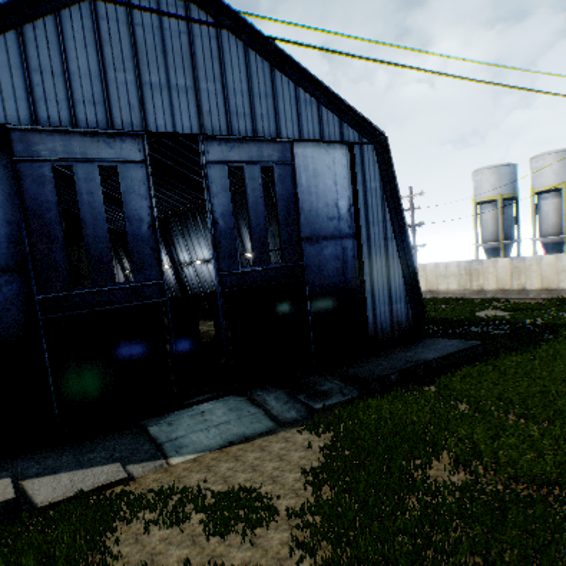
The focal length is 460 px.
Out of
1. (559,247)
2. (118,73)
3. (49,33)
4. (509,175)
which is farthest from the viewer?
(509,175)

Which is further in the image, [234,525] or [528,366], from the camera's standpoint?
[528,366]

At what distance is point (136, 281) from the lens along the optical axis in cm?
1661

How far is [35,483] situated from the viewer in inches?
485

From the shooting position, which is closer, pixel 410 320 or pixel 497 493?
pixel 497 493

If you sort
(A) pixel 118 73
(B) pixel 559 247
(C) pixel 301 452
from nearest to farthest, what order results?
(C) pixel 301 452 → (A) pixel 118 73 → (B) pixel 559 247

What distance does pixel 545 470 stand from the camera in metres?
11.3

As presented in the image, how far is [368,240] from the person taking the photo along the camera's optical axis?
24.3 metres

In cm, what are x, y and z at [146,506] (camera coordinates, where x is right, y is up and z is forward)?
(-361, -591, 1135)

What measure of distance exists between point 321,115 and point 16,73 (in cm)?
1298

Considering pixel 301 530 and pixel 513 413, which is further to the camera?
pixel 513 413

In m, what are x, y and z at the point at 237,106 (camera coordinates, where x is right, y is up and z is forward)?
(-2.00, 7.23, 19.66)

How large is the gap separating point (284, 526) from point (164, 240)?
1641 inches

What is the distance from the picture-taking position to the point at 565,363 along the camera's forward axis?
68.0 feet

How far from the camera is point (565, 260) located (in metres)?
39.4

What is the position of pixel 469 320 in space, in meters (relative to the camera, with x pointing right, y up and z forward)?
(12.79, -2.73, 33.15)

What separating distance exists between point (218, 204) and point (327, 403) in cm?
911

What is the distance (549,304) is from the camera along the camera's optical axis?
36.1 m

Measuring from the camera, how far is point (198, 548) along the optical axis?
951 centimetres

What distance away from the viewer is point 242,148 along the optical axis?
771 inches

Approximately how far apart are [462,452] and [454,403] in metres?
3.88

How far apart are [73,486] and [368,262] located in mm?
17258

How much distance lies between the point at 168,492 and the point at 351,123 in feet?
62.1
